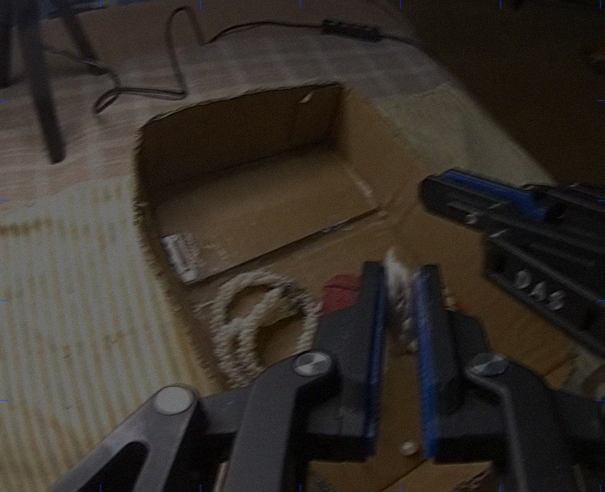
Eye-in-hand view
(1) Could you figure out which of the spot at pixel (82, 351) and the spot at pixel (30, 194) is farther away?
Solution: the spot at pixel (30, 194)
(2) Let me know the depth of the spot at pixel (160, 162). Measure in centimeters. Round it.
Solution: 29 cm
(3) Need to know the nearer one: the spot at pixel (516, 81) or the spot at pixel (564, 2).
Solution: the spot at pixel (516, 81)
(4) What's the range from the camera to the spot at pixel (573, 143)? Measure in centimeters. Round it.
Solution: 101 cm
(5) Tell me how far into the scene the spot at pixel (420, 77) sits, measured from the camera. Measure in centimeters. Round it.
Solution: 45 cm
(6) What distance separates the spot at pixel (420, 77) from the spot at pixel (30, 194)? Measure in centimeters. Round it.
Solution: 40 cm
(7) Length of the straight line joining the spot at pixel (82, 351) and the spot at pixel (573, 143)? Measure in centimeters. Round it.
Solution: 119 cm
